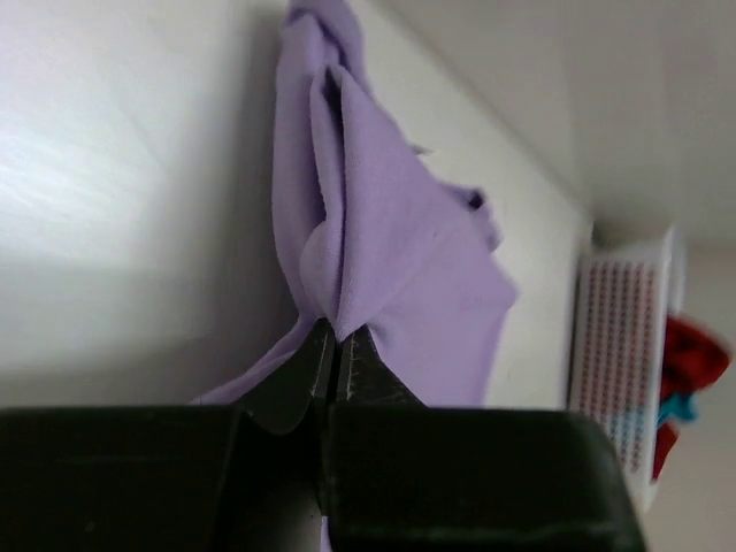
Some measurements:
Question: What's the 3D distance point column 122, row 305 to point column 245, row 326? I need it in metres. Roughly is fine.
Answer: 0.05

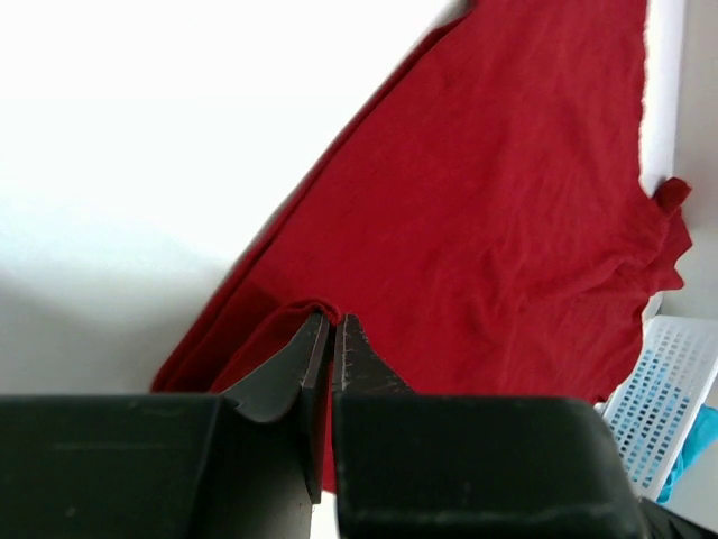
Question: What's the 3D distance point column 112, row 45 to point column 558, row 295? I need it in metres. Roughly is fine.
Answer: 0.34

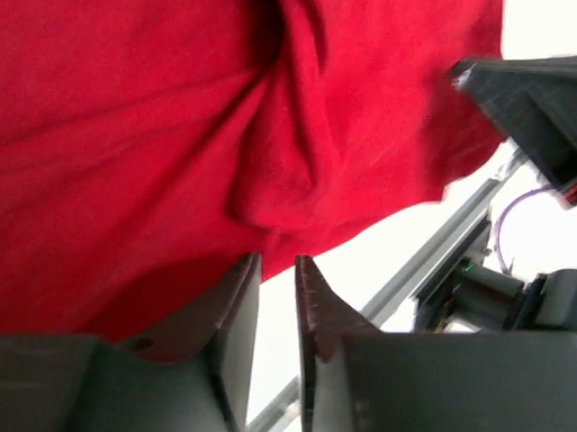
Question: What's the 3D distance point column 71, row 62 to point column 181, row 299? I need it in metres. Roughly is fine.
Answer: 0.06

